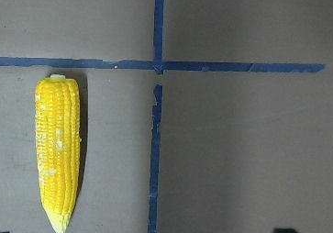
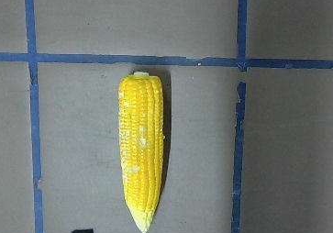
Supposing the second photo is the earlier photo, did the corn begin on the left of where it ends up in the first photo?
no
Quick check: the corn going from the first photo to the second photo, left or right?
right
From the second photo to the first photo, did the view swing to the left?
no
